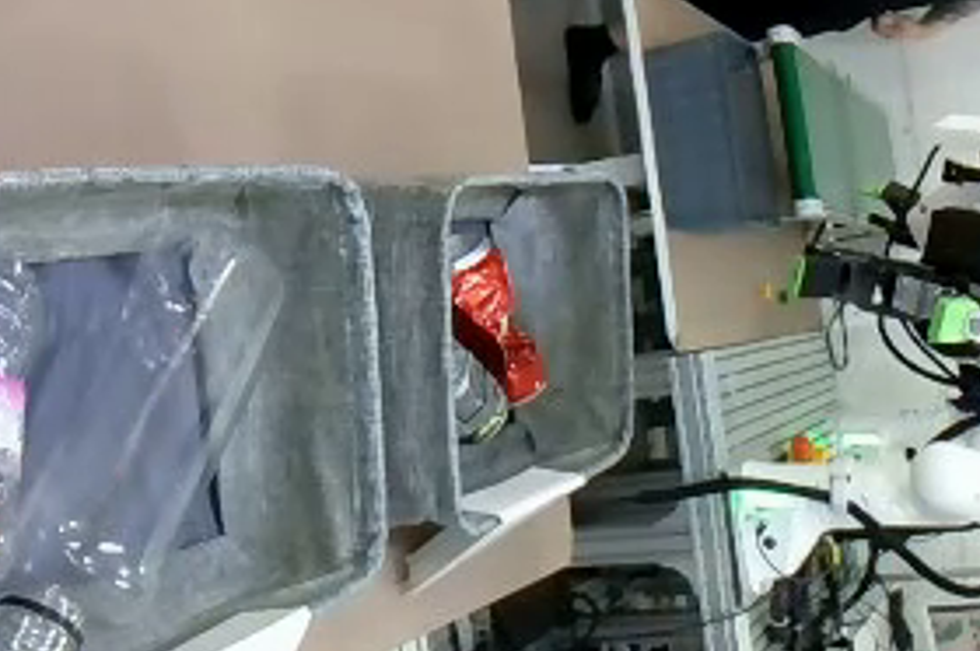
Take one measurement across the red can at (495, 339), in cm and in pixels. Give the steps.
True size ≈ 11.6 cm
Endpoints: (464, 256), (519, 404)
Size in the image = sqrt((519 - 464)^2 + (404 - 256)^2) = 158 px
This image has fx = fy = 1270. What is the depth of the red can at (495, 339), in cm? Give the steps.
Distance from the camera = focal length * true size / size in the image = 1270 * 11.6 / 158 = 93.2 cm
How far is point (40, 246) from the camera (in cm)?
56.9
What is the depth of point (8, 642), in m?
0.544
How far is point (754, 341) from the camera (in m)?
2.049
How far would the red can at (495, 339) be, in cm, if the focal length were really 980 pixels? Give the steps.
Distance from the camera = focal length * true size / size in the image = 980 * 11.6 / 158 = 71.9 cm
